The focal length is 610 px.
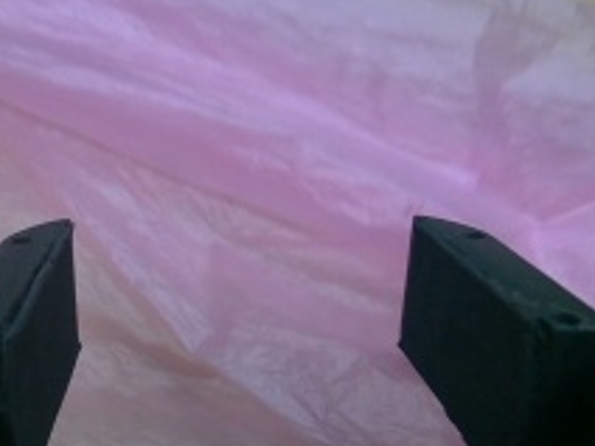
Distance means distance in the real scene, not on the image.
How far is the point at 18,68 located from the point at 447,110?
0.11 m

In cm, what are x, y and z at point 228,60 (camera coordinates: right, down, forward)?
(-1.9, -4.4, 16.5)

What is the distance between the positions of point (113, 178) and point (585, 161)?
11.6 cm

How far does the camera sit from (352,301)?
0.13 meters

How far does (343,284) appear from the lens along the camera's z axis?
136 mm

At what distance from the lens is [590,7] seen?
0.650 ft

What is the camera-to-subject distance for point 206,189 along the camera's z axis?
0.14 metres

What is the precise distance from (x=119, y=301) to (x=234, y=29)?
8.8 cm

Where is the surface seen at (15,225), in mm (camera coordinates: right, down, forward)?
(-64, 1, 129)

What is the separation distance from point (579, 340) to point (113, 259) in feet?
0.30

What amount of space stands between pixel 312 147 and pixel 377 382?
60mm

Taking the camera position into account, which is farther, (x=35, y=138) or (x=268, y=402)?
(x=35, y=138)

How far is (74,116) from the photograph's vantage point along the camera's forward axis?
0.15 metres

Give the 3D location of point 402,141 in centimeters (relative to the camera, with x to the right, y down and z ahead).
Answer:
(2.5, -2.0, 15.9)

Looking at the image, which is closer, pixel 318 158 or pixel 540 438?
pixel 540 438

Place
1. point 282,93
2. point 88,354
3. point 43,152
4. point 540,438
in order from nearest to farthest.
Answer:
point 540,438 → point 88,354 → point 43,152 → point 282,93

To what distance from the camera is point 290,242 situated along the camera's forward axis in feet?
0.45

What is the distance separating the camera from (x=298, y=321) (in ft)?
0.42

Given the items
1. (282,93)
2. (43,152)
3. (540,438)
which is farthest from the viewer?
(282,93)

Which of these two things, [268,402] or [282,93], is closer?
[268,402]

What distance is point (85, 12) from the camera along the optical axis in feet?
0.55

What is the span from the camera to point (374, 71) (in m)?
0.17

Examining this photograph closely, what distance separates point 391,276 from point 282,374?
3.4 centimetres
